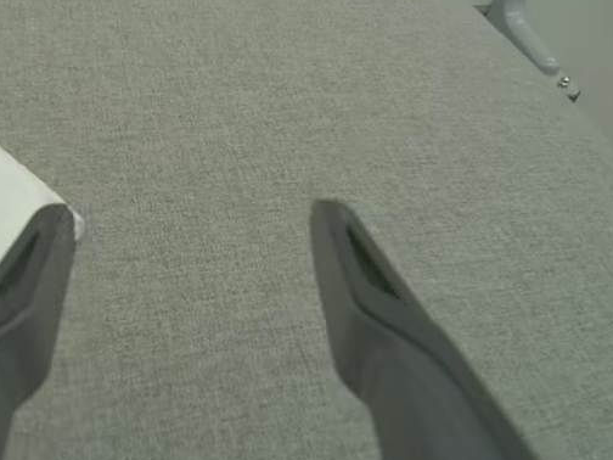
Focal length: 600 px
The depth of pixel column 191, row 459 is 0.149 m.
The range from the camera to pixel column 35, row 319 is 0.079 m.
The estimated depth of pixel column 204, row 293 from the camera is 0.175 m.
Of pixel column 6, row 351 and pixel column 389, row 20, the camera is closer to pixel column 6, row 351.
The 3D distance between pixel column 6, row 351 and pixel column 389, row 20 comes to 0.271 m.
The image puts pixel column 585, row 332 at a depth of 0.205 m.
